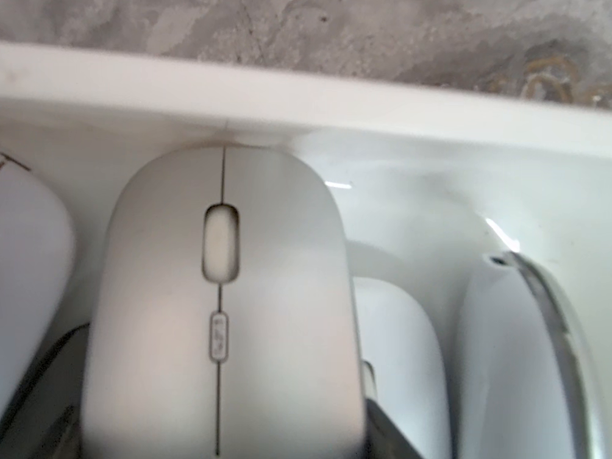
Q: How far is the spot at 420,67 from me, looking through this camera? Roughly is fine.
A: roughly 0.12 m
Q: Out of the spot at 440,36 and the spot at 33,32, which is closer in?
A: the spot at 33,32
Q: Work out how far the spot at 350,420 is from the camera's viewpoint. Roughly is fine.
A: roughly 0.08 m
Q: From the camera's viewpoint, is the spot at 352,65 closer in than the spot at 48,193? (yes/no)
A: no
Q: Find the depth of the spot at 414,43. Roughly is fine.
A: roughly 0.12 m
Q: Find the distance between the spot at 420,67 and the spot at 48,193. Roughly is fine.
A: roughly 0.10 m
